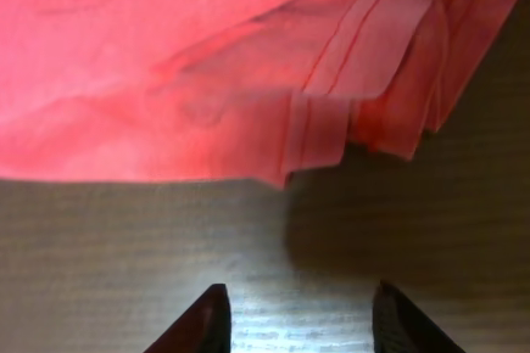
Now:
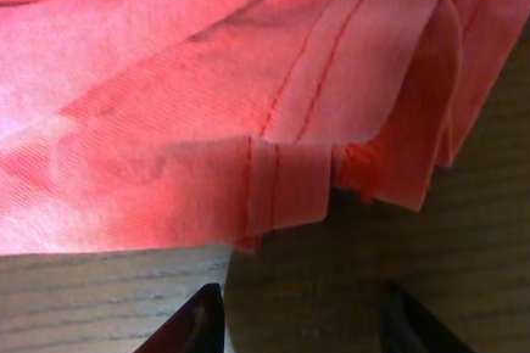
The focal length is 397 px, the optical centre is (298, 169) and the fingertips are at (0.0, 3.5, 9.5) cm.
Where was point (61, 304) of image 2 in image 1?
[126, 224]
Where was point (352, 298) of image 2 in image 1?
[360, 226]
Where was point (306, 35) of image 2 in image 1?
[338, 22]
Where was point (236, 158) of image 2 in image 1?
[278, 110]
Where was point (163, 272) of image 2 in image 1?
[211, 202]
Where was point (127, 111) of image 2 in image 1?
[204, 69]
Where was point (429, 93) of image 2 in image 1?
[422, 70]
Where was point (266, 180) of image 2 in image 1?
[299, 128]
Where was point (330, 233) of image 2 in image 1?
[348, 177]
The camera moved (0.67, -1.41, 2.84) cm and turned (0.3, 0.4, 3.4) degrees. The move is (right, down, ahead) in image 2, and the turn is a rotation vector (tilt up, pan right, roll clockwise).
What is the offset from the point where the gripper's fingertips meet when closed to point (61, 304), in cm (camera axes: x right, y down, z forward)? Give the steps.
In image 1: (126, 224)
Lens distortion: small
Without the rotation = (126, 224) rotated by (-0.3, -0.4, -3.4) degrees = (126, 237)
Parallax in y = 237 − 304 = -67 px
Pixels from centre = 237 − 169 = 68 px
Depth = (focal length × move down − pixels from centre × move ahead) / parallax = (397 × (-1.41) − 68 × 2.84) / (-67) = (-559.77 − 193.12) / (-67) = -752.89 / (-67) = 11.2 cm
Right of the camera = (x − centre x) × depth / focal length = (61 − 298) × 11.2 / 397 = -6.7 cm
Down from the camera = (y − centre y) × depth / focal length = (304 − 169) × 11.2 / 397 = 3.8 cm
Offset = (right, down, depth) − fingertips = (-6.7, 3.8, 11.2) − (0.0, 3.5, 9.5) = (-6.7, 0.3, 1.7) cm
Between the fingers? no
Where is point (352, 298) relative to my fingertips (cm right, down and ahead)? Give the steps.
In image 1: (360, 226)
Lens distortion: small
Without the rotation = (360, 226) rotated by (-0.3, -0.4, -3.4) degrees = (361, 224)
Parallax in y = 224 − 298 = -74 px
Pixels from centre = 224 − 169 = 55 px
Depth = (focal length × move down − pixels from centre × move ahead) / parallax = (397 × (-1.41) − 55 × 2.84) / (-74) = (-559.77 − 156.2) / (-74) = -715.97 / (-74) = 9.7 cm
Right of the camera = (x − centre x) × depth / focal length = (352 − 298) × 9.7 / 397 = 1.3 cm
Down from the camera = (y − centre y) × depth / focal length = (298 − 169) × 9.7 / 397 = 3.2 cm
Offset = (right, down, depth) − fingertips = (1.3, 3.2, 9.7) − (0.0, 3.5, 9.5) = (1.3, -0.3, 0.2) cm
Between the fingers? yes
